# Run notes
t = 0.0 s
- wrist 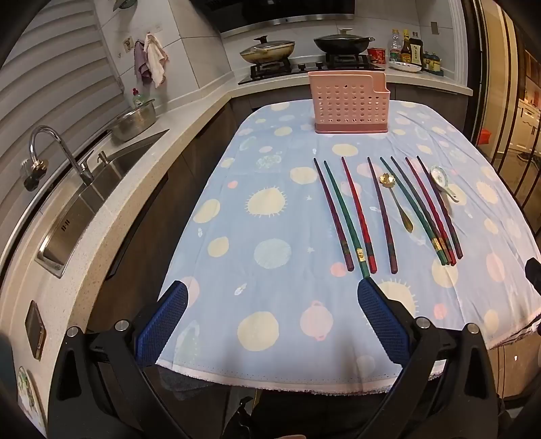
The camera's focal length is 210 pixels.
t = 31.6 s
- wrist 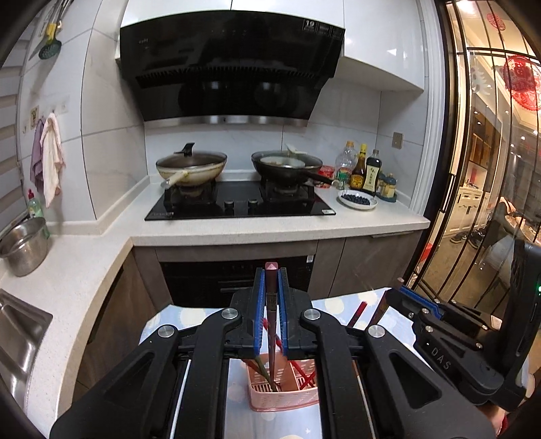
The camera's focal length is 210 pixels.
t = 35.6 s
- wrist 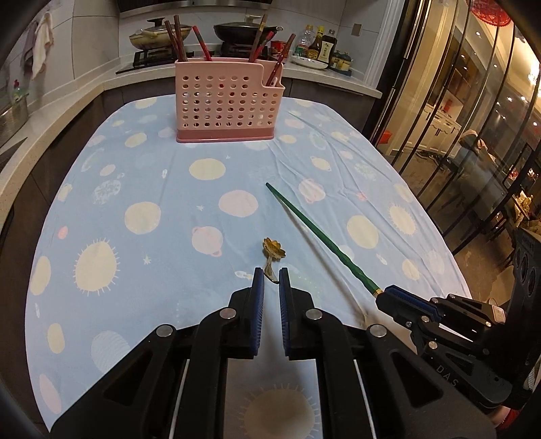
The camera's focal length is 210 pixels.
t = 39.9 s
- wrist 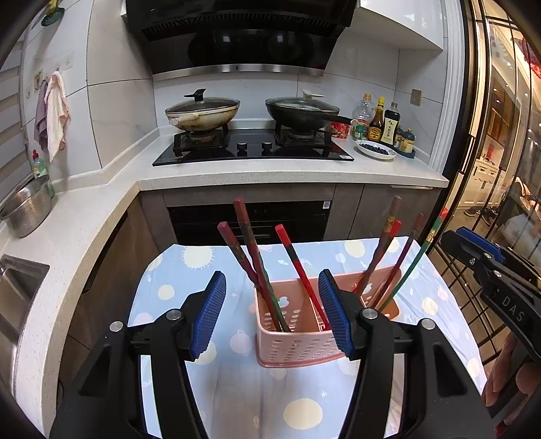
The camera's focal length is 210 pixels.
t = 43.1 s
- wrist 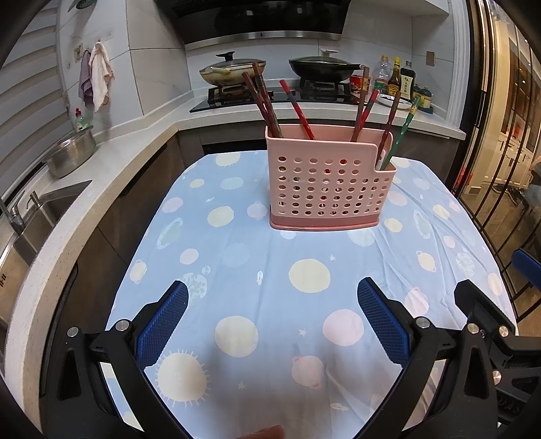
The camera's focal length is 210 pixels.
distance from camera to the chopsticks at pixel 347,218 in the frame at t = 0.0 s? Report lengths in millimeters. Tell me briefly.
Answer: Maybe 277 mm.
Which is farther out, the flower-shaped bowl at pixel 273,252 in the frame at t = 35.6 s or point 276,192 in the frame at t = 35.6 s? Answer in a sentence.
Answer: That's point 276,192 in the frame at t = 35.6 s.
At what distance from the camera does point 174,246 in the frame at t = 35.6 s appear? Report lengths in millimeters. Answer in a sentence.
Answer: It's roughly 204 mm from the lens.
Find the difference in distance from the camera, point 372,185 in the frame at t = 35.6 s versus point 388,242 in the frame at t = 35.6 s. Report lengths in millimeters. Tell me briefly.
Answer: 81 mm, approximately.
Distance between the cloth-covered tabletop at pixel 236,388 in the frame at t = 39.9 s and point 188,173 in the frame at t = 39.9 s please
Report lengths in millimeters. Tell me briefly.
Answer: 575 mm or so.
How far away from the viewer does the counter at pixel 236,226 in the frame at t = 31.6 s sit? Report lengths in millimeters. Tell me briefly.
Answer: About 697 mm.
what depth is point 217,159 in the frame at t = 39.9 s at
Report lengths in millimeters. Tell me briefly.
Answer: About 684 mm from the camera.
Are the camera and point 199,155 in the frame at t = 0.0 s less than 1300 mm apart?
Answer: Yes.
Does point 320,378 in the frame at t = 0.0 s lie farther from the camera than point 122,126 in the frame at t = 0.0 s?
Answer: No.
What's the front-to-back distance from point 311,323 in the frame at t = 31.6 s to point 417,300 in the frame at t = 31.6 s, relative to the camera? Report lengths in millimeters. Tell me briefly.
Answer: 79 mm, approximately.
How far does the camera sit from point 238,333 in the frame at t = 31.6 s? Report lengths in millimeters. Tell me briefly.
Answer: Close to 68 mm.
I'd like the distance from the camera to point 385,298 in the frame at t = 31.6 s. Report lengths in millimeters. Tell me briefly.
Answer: 169 mm.
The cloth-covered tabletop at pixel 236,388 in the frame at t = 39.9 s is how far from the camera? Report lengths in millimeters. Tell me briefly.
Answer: Around 217 mm.
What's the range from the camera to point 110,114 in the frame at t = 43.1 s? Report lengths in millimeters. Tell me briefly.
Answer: Somewhere near 607 mm.
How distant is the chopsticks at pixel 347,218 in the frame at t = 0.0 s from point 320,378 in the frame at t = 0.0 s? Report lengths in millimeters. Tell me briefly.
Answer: Best guess: 208 mm.
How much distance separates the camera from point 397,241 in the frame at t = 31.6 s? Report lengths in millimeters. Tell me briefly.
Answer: 855 mm, roughly.
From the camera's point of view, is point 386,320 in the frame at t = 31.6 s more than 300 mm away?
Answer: Yes.
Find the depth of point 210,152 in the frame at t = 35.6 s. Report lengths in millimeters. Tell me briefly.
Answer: Approximately 319 mm.
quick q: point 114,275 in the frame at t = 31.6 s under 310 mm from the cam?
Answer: No.
